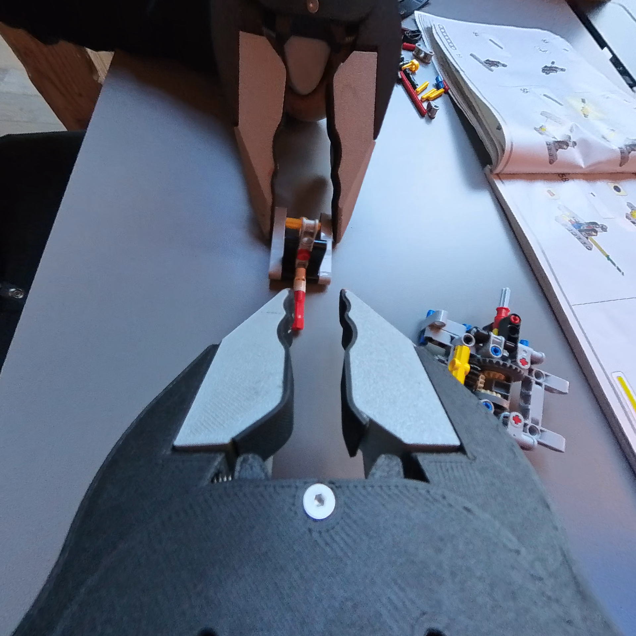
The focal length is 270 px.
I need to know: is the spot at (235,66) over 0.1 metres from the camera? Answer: yes
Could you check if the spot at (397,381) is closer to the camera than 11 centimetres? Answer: yes
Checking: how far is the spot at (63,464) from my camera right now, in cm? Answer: About 12.7 centimetres.
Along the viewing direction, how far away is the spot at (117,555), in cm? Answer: 4.3 centimetres, roughly.
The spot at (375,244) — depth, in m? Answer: The camera is 0.198 metres from the spot at (375,244).
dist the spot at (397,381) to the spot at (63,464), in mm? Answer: The distance is about 161 millimetres.
